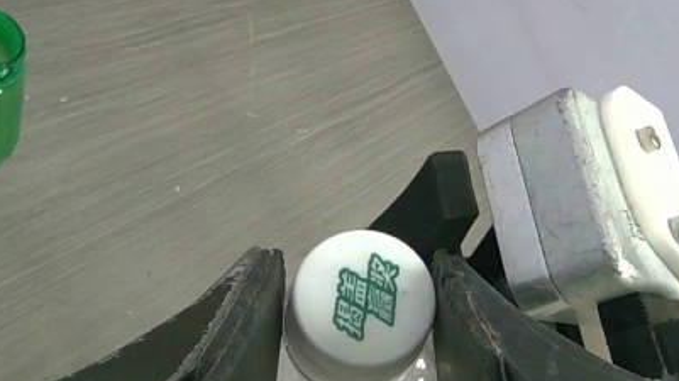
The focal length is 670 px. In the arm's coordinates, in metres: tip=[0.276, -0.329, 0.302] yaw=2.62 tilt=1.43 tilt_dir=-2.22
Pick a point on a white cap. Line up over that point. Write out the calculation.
White cap: pixel (363, 300)
Going straight down, the gripper lands at: (355, 267)
Gap right in the picture ≈ -0.008 m
Gap up in the picture ≈ -0.013 m
Picture right, in the arm's axes = (cos(yaw), sin(yaw)) = (cos(2.62), sin(2.62)) = (-0.867, 0.498)
Picture up, in the arm's axes = (-sin(yaw), cos(yaw)) = (-0.498, -0.867)
Move = gap right * picture right + gap up * picture up = -0.008 * (-0.867, 0.498) + (-0.013) * (-0.498, -0.867) = (0.013, 0.007) m
Goal = tip + move = (0.276, -0.329) + (0.013, 0.007) = (0.289, -0.322) m
Length of the move = sqrt(0.013^2 + 0.007^2) = 0.015 m
Lined up before the move (within 0.02 m)? 0.015 < 0.02, so yes
